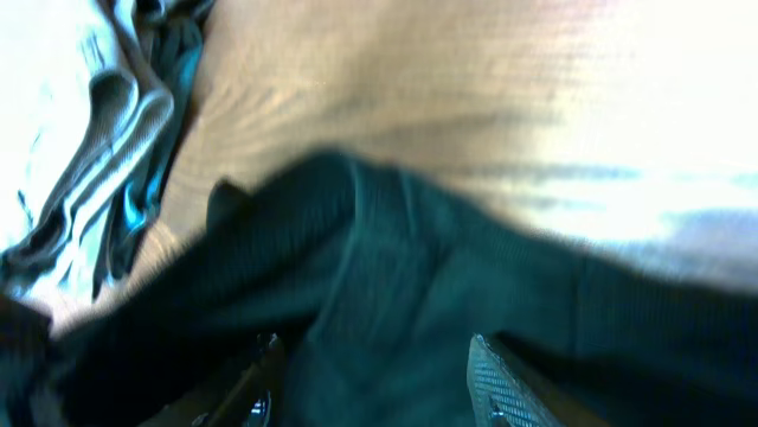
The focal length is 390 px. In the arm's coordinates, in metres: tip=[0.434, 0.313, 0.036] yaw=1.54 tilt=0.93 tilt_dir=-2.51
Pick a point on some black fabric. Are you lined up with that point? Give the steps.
Black fabric: at (351, 254)
Going straight down, the gripper lands at: (458, 343)
Error right in the picture: about -0.046 m
Error up in the picture: about 0.034 m
Picture right, in the arm's axes = (cos(yaw), sin(yaw)) = (cos(1.54), sin(1.54)) = (0.031, 1.000)
Picture up, in the arm's axes = (-sin(yaw), cos(yaw)) = (-1.000, 0.031)
Move = error right * picture right + error up * picture up = -0.046 * (0.031, 1.000) + 0.034 * (-1.000, 0.031) = (-0.035, -0.045) m
Target = tip + move = (0.434, 0.313) + (-0.035, -0.045) = (0.399, 0.268) m
Length of the move = sqrt((-0.035)^2 + (-0.045)^2) = 0.057 m
Lined up (within 0.02 m)? 0.057 >= 0.02, so no
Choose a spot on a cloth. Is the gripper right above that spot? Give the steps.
Cloth: at (140, 43)
Going straight down, the gripper lands at: (458, 343)
Error right in the picture: about -0.245 m
Error up in the picture: about 0.214 m
Picture right, in the arm's axes = (cos(yaw), sin(yaw)) = (cos(1.54), sin(1.54)) = (0.031, 1.000)
Picture up, in the arm's axes = (-sin(yaw), cos(yaw)) = (-1.000, 0.031)
Move = error right * picture right + error up * picture up = -0.245 * (0.031, 1.000) + 0.214 * (-1.000, 0.031) = (-0.222, -0.238) m
Target = tip + move = (0.434, 0.313) + (-0.222, -0.238) = (0.212, 0.075) m
Length of the move = sqrt((-0.222)^2 + (-0.238)^2) = 0.325 m
Lined up (within 0.02 m)? 0.325 >= 0.02, so no
